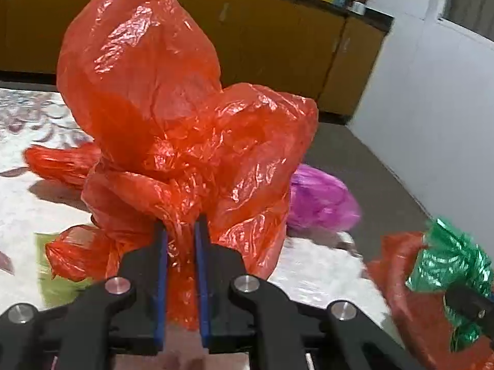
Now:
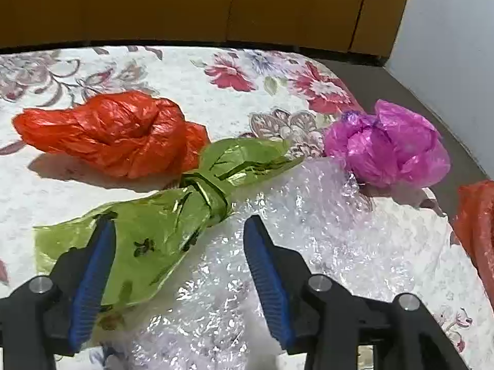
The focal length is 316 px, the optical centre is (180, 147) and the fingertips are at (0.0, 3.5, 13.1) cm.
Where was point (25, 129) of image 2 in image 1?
[33, 161]
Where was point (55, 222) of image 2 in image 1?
[49, 232]
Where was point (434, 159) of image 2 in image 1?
[344, 211]
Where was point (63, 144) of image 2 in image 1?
[60, 176]
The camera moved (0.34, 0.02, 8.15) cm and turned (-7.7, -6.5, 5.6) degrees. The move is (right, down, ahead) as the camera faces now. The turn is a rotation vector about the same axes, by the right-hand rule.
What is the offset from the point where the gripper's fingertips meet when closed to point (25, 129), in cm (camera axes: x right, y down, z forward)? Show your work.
Match in image 1: (33, 161)
Lens distortion: large, but it mostly cancels out here
With the camera's turn undone = (33, 161) rotated by (7.7, 6.5, -5.6) degrees = (74, 131)
Shift in x = 74 − 25 = 49 px
Pixels from centre = 74 − 180 = -106 px
Depth = (focal length × move right − pixels from centre × move ahead) ÷ shift = (316 × 0.34 − (-106) × 8.15) ÷ 49 = (107.44 − (-863.9)) ÷ 49 = 971.34 ÷ 49 = 19.8 cm
Right of the camera ≈ -10.6 cm
Down from the camera ≈ -1.2 cm
Offset = (right, down, depth) − fingertips = (-10.6, -1.2, 19.8) − (0.0, 3.5, 13.1) = (-10.6, -4.7, 6.7) cm
Would closing now pinch that exact spot? no
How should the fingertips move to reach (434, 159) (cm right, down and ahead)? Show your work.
Match in image 1: (344, 211)
Lens distortion: too large to triangulate
Depth by eye ≈ 19.2 cm
Right of the camera ≈ 20.2 cm
Down from the camera ≈ 1.0 cm
Offset = (right, down, depth) − fingertips = (20.2, 1.0, 19.2) − (0.0, 3.5, 13.1) = (20.2, -2.5, 6.1) cm
Would closing now pinch that exact spot? no
